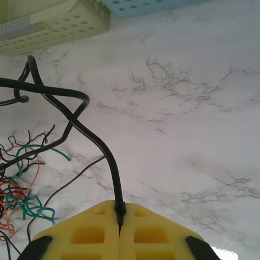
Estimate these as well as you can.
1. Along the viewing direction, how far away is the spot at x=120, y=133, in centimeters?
About 27.1 cm
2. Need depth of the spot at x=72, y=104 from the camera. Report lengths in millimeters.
About 301 mm
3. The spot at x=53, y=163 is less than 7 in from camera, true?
No
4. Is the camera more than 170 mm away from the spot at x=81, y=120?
Yes
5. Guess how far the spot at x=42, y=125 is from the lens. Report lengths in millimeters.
About 321 mm
